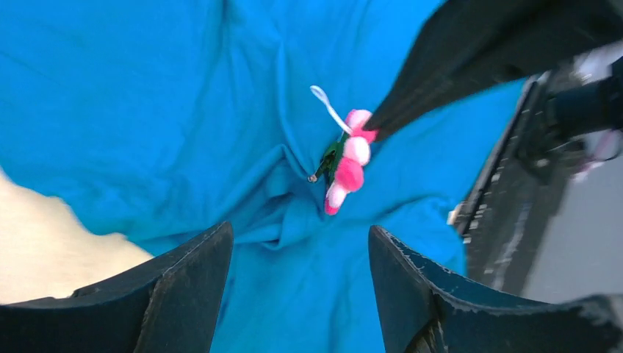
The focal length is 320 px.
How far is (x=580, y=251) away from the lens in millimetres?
439

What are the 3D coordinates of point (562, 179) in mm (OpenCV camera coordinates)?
(341, 2, 434)

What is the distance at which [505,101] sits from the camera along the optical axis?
1.318ft

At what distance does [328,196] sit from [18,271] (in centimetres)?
19.0

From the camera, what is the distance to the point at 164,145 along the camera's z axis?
0.737ft

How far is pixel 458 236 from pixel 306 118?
193mm

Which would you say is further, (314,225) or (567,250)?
(567,250)

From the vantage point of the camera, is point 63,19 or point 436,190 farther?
point 436,190

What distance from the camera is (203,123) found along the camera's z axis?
0.238m

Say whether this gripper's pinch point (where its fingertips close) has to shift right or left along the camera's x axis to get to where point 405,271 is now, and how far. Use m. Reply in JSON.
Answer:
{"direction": "right", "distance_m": 0.033}

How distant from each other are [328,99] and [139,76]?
5.95 inches

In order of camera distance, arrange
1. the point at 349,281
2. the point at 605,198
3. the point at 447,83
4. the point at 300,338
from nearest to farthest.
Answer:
the point at 447,83 → the point at 300,338 → the point at 349,281 → the point at 605,198

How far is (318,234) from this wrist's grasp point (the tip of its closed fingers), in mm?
125

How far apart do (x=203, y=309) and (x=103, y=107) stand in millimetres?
173

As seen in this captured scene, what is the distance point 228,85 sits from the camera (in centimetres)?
24.9

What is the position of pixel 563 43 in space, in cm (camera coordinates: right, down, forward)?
(9.1, -4.9, 11.5)

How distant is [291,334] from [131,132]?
19.3cm

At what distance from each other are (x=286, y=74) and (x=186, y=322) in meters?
0.221

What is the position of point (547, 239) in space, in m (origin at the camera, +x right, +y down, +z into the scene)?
(0.302, 0.080, 0.409)

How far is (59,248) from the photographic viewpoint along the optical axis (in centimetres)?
19.6

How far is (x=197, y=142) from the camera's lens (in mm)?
235

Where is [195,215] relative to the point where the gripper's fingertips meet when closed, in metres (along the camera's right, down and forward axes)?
(-0.080, 0.003, 0.081)

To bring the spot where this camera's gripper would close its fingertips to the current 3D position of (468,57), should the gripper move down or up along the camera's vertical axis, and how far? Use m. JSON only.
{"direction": "up", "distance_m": 0.078}

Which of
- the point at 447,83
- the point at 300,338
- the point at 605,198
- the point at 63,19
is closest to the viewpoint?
the point at 447,83

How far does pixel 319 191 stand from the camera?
266 millimetres

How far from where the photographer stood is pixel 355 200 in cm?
29.1

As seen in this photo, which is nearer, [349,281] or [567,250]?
[349,281]
